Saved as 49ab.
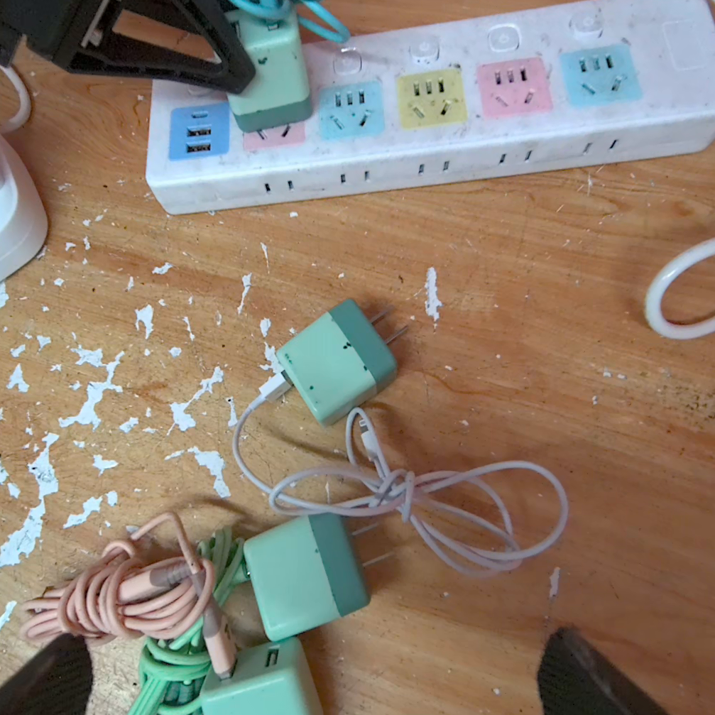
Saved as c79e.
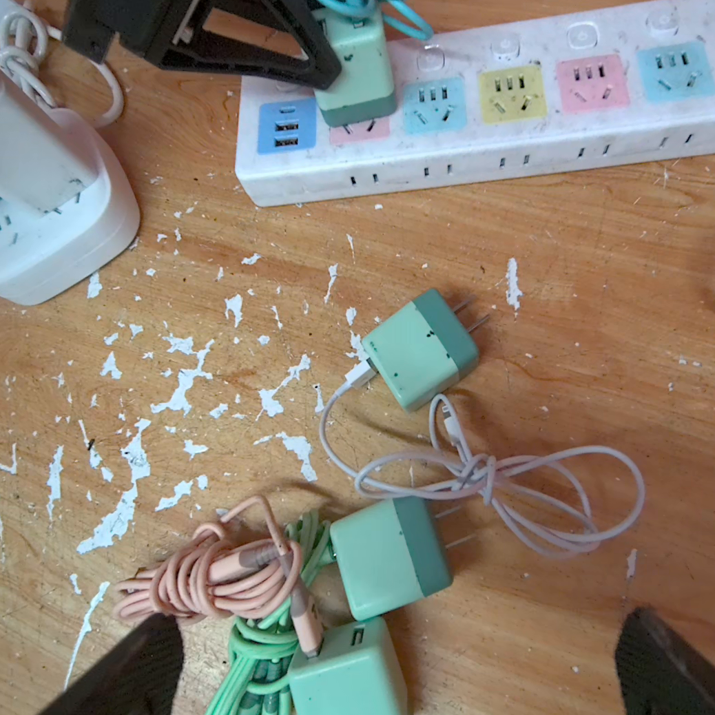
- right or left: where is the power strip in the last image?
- Right.
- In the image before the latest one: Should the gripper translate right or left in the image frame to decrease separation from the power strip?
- Right.
